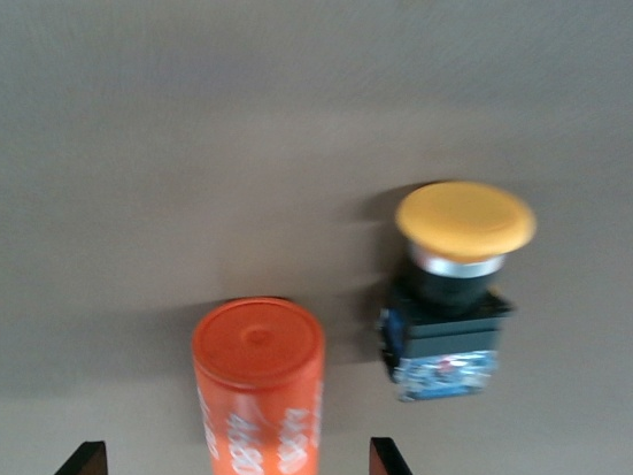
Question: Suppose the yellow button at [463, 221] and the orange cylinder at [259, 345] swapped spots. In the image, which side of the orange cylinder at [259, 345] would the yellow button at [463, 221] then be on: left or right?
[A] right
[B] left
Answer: [B]

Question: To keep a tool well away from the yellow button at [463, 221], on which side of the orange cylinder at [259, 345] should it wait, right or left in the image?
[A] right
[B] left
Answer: [B]

